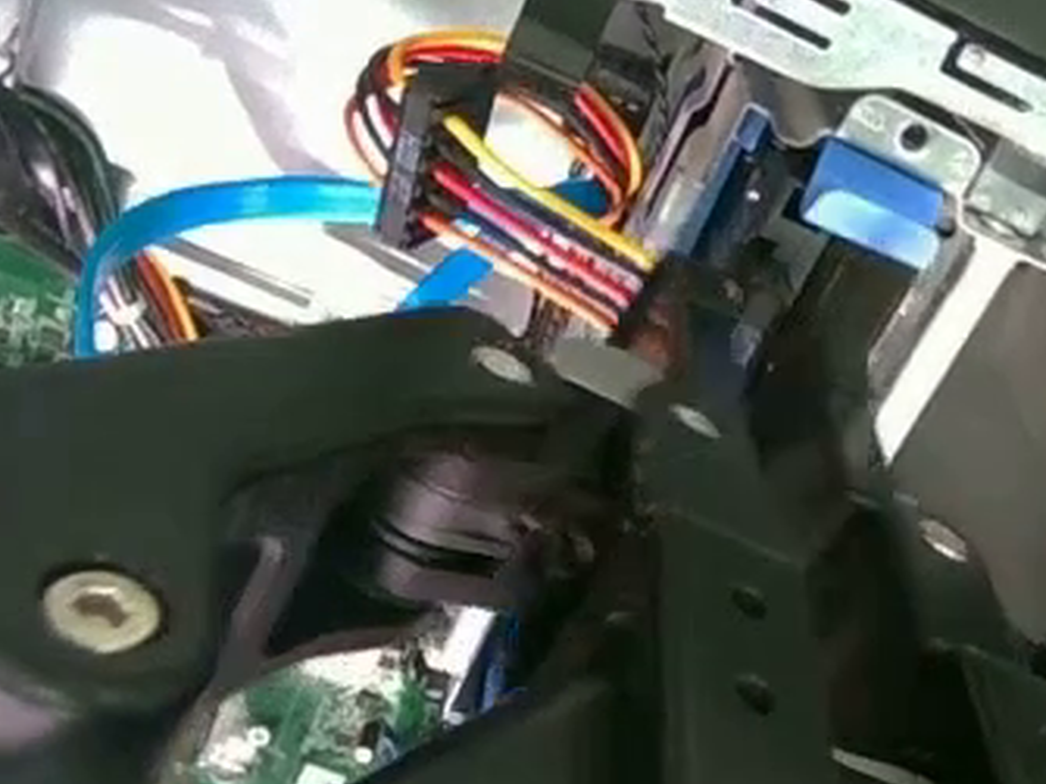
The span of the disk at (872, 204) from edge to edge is 1 centimetre.
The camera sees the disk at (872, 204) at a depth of 15 centimetres.
